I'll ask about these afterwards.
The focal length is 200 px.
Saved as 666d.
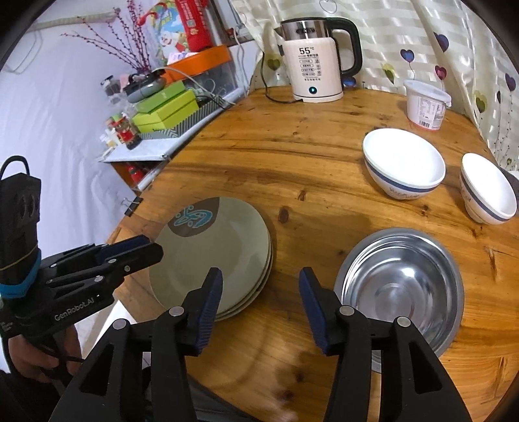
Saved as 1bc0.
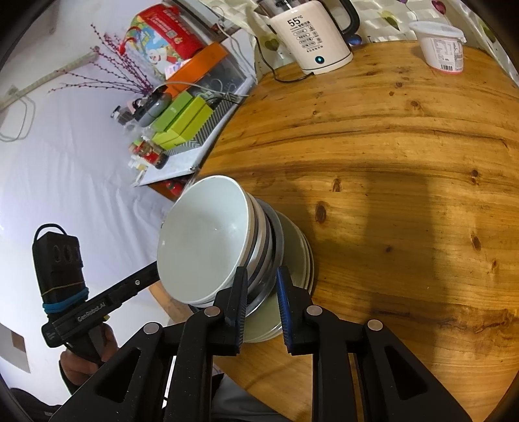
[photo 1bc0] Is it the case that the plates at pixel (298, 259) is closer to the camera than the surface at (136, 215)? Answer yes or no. yes
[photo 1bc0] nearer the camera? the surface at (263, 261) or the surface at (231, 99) the surface at (263, 261)
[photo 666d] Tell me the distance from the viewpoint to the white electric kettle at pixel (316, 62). around 34.6 cm
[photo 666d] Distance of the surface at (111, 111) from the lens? around 75.7 cm
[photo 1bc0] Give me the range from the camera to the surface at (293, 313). around 7.8 cm
